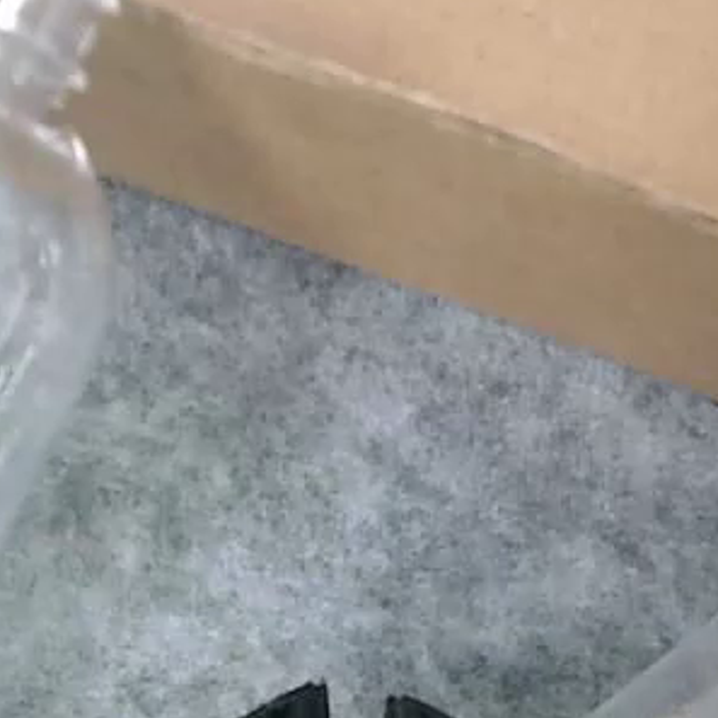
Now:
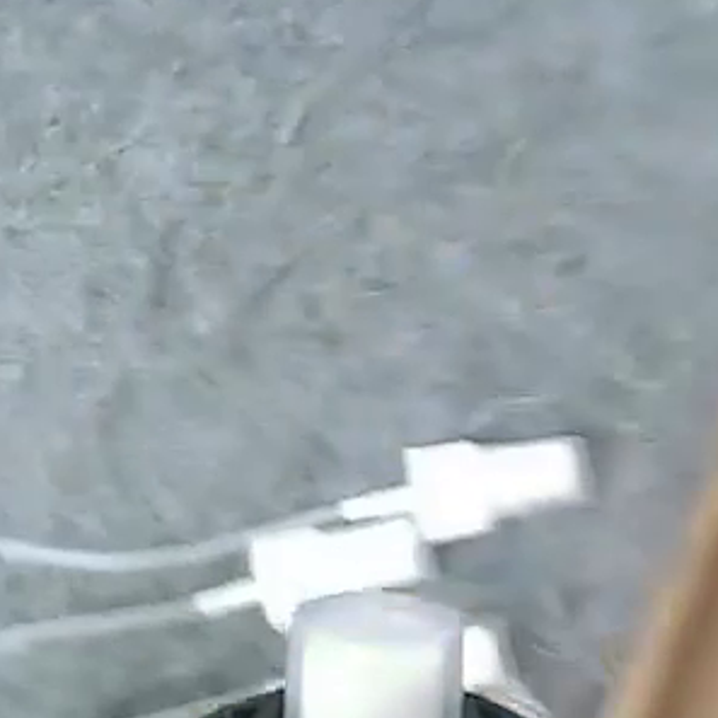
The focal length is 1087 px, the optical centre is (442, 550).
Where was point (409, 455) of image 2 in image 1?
out of view
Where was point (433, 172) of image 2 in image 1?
out of view
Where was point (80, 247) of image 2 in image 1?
out of view
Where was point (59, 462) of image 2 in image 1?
out of view
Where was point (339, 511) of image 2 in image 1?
out of view
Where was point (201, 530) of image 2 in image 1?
out of view
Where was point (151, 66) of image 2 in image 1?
out of view
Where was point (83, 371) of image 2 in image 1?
out of view
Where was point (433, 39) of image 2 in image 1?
out of view
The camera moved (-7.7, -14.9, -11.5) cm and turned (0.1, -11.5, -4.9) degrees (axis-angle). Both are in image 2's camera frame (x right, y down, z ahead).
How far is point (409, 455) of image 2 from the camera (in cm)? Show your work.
Match in image 1: out of view, so can't triangulate
Depth ≈ 32.3 cm
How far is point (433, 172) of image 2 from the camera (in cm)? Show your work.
Match in image 1: out of view, so can't triangulate
Depth ≈ 33.7 cm
